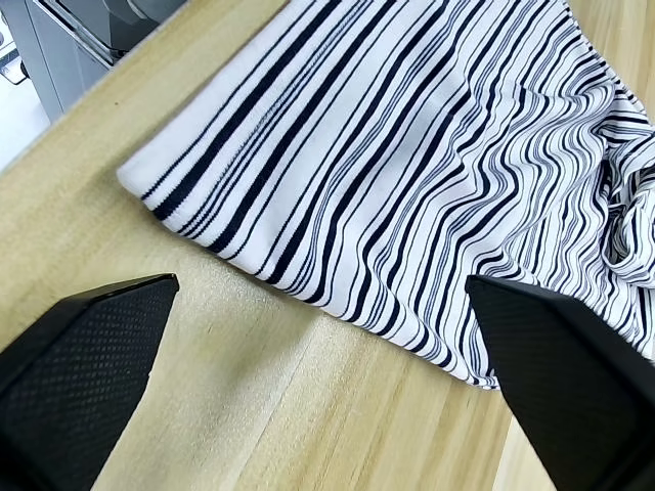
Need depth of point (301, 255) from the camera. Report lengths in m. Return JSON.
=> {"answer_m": 0.115}
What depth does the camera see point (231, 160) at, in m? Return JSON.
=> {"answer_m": 0.104}
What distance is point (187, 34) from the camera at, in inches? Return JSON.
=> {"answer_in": 4.1}
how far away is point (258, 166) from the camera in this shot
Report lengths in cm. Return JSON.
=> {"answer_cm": 10.9}
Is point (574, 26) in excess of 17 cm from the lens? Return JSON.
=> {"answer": true}
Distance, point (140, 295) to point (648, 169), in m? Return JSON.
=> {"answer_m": 0.353}
